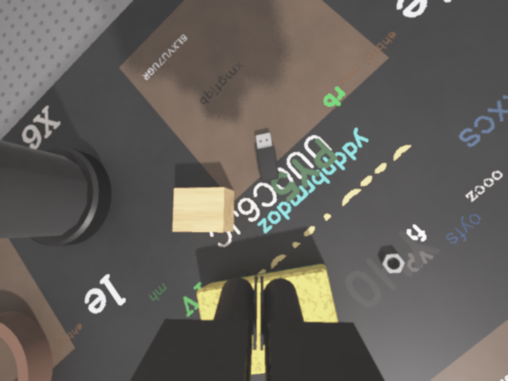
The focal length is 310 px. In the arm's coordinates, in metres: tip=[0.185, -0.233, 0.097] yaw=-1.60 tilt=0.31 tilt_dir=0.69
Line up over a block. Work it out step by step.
Block: at (203, 209)
Going straight down, the gripper lands at: (293, 258)
Error right in the image ~ -0.065 m
Error up in the image ~ 0.038 m
Image right, in the arm's axes = (cos(yaw), sin(yaw)) = (cos(-1.60), sin(-1.60)) = (-0.029, -1.000)
Image up, in the arm's axes = (-sin(yaw), cos(yaw)) = (1.000, -0.029)
Move = error right * image right + error up * image up = -0.065 * (-0.029, -1.000) + 0.038 * (1.000, -0.029) = (0.040, 0.064) m
Goal = tip + move = (0.185, -0.233) + (0.040, 0.064) = (0.225, -0.169) m
Distance to move = sqrt(0.040**2 + 0.064**2) = 0.075 m
Lined up before moving (within 0.02 m)? 0.075 >= 0.02, so no
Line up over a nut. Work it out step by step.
Nut: at (399, 264)
Going straight down, the gripper lands at: (293, 258)
Error right in the image ~ 0.077 m
Error up in the image ~ 0.000 m
Image right, in the arm's axes = (cos(yaw), sin(yaw)) = (cos(-1.60), sin(-1.60)) = (-0.029, -1.000)
Image up, in the arm's axes = (-sin(yaw), cos(yaw)) = (1.000, -0.029)
Move = error right * image right + error up * image up = 0.077 * (-0.029, -1.000) + 0.000 * (1.000, -0.029) = (-0.002, -0.077) m
Goal = tip + move = (0.185, -0.233) + (-0.002, -0.077) = (0.183, -0.310) m
Distance to move = sqrt((-0.002)**2 + (-0.077)**2) = 0.077 m
Lined up before moving (within 0.02 m)? 0.077 >= 0.02, so no
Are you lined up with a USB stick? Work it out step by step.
USB stick: at (267, 158)
Going straight down, the gripper lands at: (293, 258)
Error right in the image ~ -0.019 m
Error up in the image ~ 0.079 m
Image right, in the arm's axes = (cos(yaw), sin(yaw)) = (cos(-1.60), sin(-1.60)) = (-0.029, -1.000)
Image up, in the arm's axes = (-sin(yaw), cos(yaw)) = (1.000, -0.029)
Move = error right * image right + error up * image up = -0.019 * (-0.029, -1.000) + 0.079 * (1.000, -0.029) = (0.080, 0.017) m
Goal = tip + move = (0.185, -0.233) + (0.080, 0.017) = (0.265, -0.216) m
Distance to move = sqrt(0.080**2 + 0.017**2) = 0.082 m
Lined up (within 0.02 m)? 0.082 >= 0.02, so no
